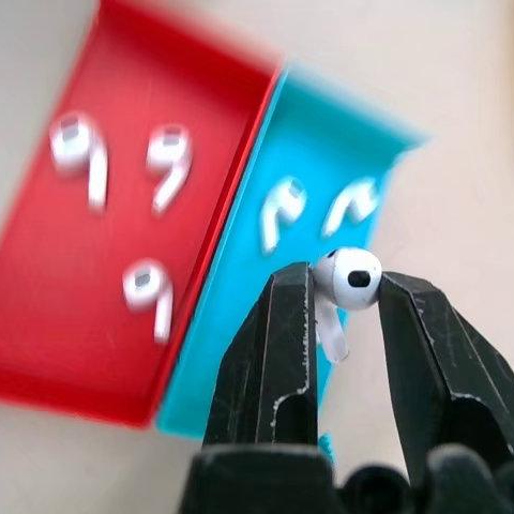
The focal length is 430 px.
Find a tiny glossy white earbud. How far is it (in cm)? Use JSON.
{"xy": [147, 286], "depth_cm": 17.1}
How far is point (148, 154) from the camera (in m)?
0.176
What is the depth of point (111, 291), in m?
0.171
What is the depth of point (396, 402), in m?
0.085
